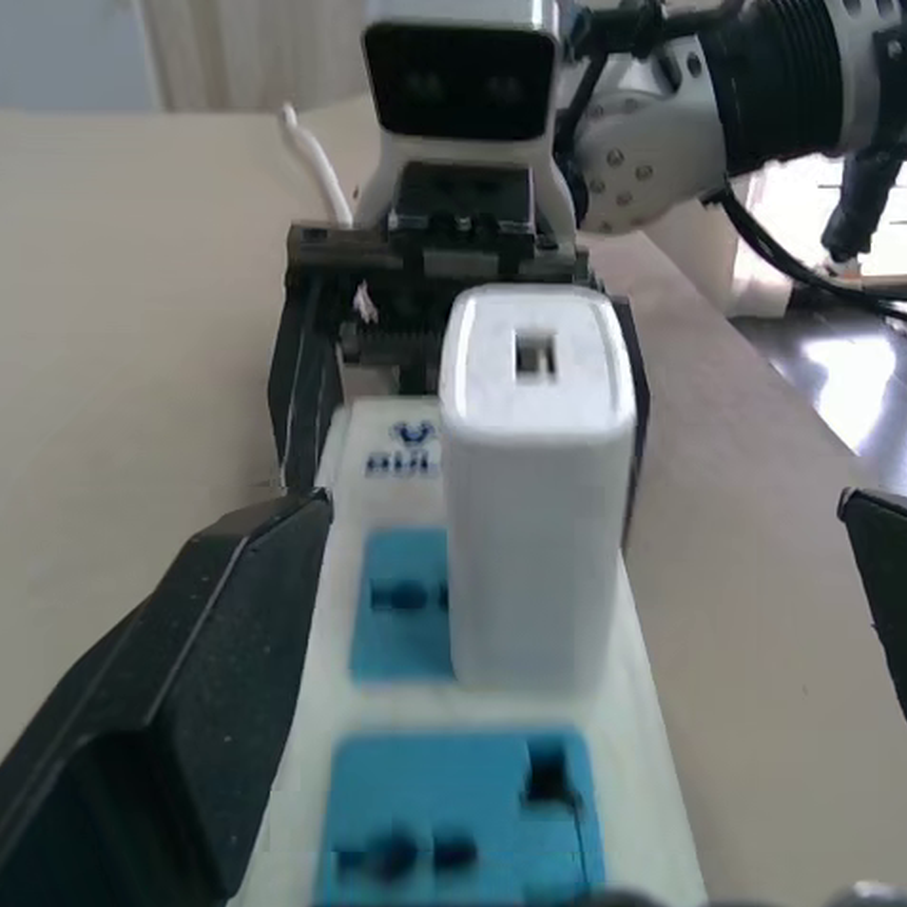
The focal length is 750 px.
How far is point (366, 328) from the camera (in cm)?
21.2
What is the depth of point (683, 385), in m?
0.255
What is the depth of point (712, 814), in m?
0.136
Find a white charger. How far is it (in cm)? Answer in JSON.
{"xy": [537, 388], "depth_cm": 10.0}
